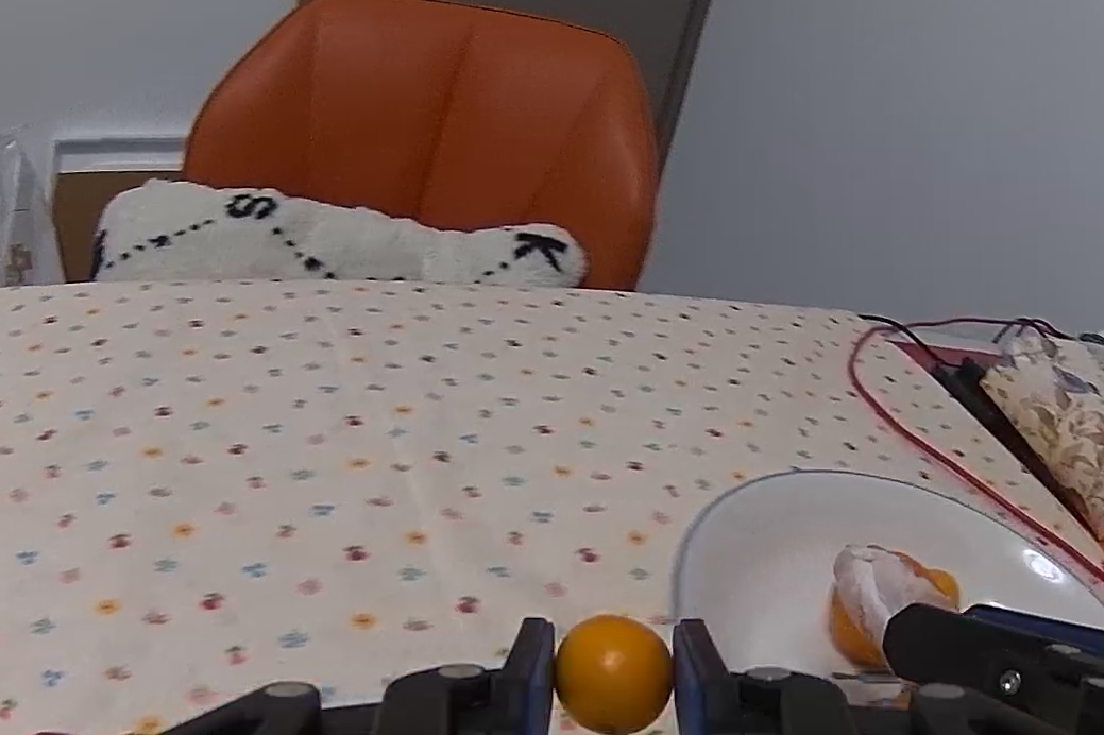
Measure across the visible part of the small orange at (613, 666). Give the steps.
Physical span ≈ 2.3 cm
Endpoints: (613, 615), (613, 734)
Span in the image = 734 - 615 = 119 px
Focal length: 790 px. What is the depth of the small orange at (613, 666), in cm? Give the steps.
Depth = focal length × physical span / span in the image = 790 × 2.3 / 119 = 15.3 cm
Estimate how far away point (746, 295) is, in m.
1.546
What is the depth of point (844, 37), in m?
1.239
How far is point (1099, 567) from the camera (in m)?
0.391
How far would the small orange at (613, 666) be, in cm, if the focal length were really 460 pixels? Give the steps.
Depth = focal length × physical span / span in the image = 460 × 2.3 / 119 = 8.9 cm
